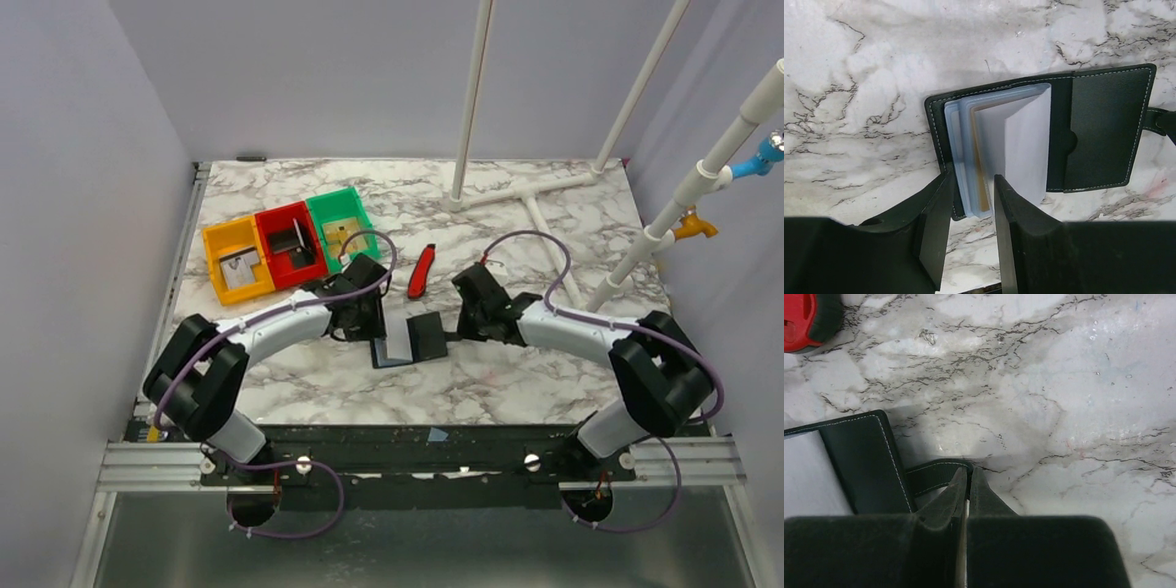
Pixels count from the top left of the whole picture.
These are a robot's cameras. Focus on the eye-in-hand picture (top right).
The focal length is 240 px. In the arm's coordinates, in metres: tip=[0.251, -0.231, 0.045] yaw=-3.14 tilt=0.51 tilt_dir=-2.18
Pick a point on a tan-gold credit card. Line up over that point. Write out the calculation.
Tan-gold credit card: pixel (979, 177)
Where the gripper would land: (963, 165)
Gap right in the image: about 0.010 m
Gap up in the image: about -0.010 m
Image right, in the arm's axes = (cos(yaw), sin(yaw)) = (cos(-3.14), sin(-3.14)) = (-1.000, -0.002)
Image up, in the arm's axes = (-sin(yaw), cos(yaw)) = (0.002, -1.000)
Move = gap right * image right + gap up * image up = 0.010 * (-1.000, -0.002) + (-0.010) * (0.002, -1.000) = (-0.010, 0.010) m
New position = tip + move = (0.251, -0.231) + (-0.010, 0.010) = (0.241, -0.221) m
Length of the move = sqrt((-0.010)^2 + 0.010^2) = 0.014 m
Lined up before the move (within 0.02 m)? 0.014 < 0.02, so yes
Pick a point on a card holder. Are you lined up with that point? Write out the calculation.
Card holder: pixel (1102, 122)
Where the gripper would land: (963, 165)
Gap right in the image: about 0.105 m
Gap up in the image: about 0.022 m
Image right, in the arm's axes = (cos(yaw), sin(yaw)) = (cos(-3.14), sin(-3.14)) = (-1.000, -0.002)
Image up, in the arm's axes = (-sin(yaw), cos(yaw)) = (0.002, -1.000)
Move = gap right * image right + gap up * image up = 0.105 * (-1.000, -0.002) + 0.022 * (0.002, -1.000) = (-0.105, -0.022) m
New position = tip + move = (0.251, -0.231) + (-0.105, -0.022) = (0.146, -0.253) m
Length of the move = sqrt((-0.105)^2 + (-0.022)^2) = 0.107 m
Lined up (within 0.02 m)? 0.107 >= 0.02, so no
